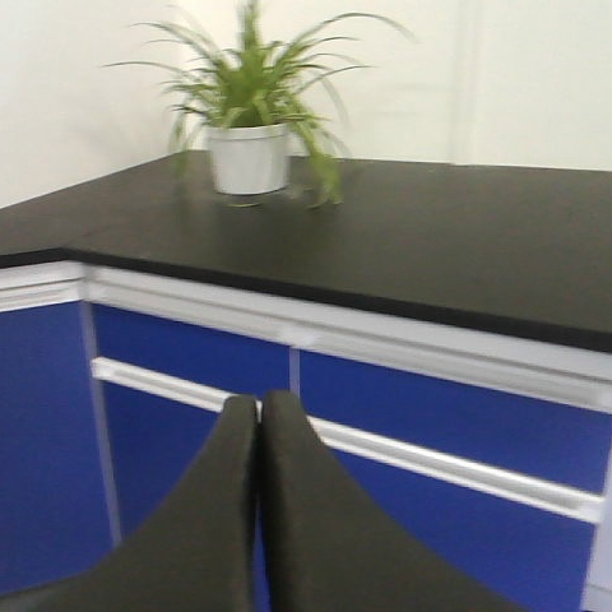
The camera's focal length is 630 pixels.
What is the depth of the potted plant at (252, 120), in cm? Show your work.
Physical span ≈ 29.7 cm
Edges: (244, 193), (262, 38)
Span in pixels = √((262 - 244)² + (193 - 38)²) = 156 px
Distance = focal length · physical span / span in pixels = 630 · 29.7 / 156 = 119.9 cm
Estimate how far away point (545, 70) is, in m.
1.224
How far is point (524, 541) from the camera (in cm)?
75.9
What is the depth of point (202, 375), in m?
0.958
